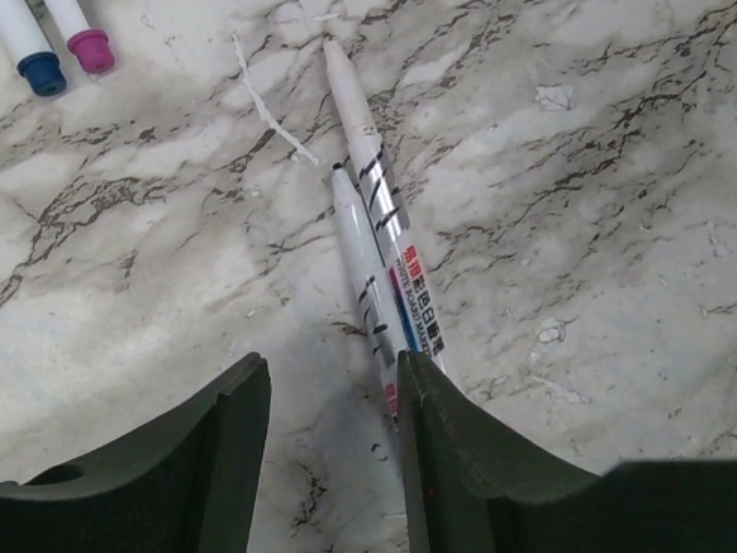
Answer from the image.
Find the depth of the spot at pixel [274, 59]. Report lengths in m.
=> The spot at pixel [274, 59] is at a depth of 0.166 meters.
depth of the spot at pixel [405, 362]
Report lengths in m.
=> The spot at pixel [405, 362] lies at roughly 0.133 meters from the camera.
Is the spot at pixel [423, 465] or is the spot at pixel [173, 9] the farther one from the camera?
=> Of the two, the spot at pixel [423, 465] and the spot at pixel [173, 9], the farther is the spot at pixel [173, 9].
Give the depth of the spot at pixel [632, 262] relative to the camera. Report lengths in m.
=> The range from the camera to the spot at pixel [632, 262] is 0.175 meters.
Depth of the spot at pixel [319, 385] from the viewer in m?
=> The range from the camera to the spot at pixel [319, 385] is 0.166 meters.
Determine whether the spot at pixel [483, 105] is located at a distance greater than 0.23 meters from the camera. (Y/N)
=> N.
